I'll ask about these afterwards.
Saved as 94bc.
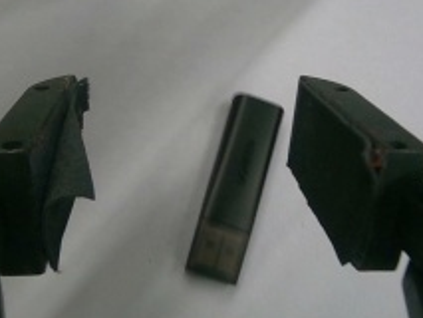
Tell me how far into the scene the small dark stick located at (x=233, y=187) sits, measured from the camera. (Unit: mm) The distance from the camera to the small dark stick located at (x=233, y=187) is 141 mm.
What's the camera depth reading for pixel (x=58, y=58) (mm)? The distance from the camera to pixel (x=58, y=58) comes out to 147 mm.
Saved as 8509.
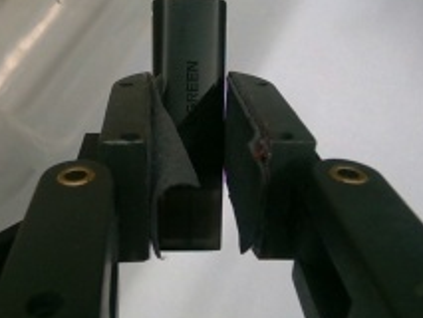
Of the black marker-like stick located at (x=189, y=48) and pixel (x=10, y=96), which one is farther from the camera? Of pixel (x=10, y=96) and the black marker-like stick located at (x=189, y=48), the one with the larger depth is pixel (x=10, y=96).
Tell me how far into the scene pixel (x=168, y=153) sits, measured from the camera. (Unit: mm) The distance from the camera to pixel (x=168, y=153) comes out to 88 mm.
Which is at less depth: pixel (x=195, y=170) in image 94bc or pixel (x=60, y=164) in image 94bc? In the depth comparison of pixel (x=195, y=170) in image 94bc and pixel (x=60, y=164) in image 94bc, the closer one is pixel (x=60, y=164) in image 94bc.
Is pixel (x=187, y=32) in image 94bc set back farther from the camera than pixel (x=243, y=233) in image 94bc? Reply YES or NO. YES
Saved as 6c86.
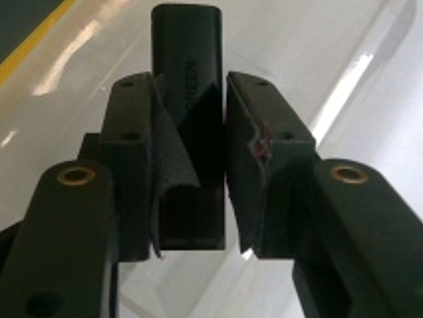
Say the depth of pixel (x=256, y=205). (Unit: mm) Pixel (x=256, y=205) lies at roughly 86 mm from the camera.
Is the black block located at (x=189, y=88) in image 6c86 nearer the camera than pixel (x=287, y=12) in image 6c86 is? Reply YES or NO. YES
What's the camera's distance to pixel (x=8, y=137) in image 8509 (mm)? Measured from the camera, pixel (x=8, y=137) in image 8509 is 203 mm away.
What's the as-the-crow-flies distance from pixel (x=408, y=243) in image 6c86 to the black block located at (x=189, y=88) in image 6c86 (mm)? The direct distance between pixel (x=408, y=243) in image 6c86 and the black block located at (x=189, y=88) in image 6c86 works out to 54 mm.
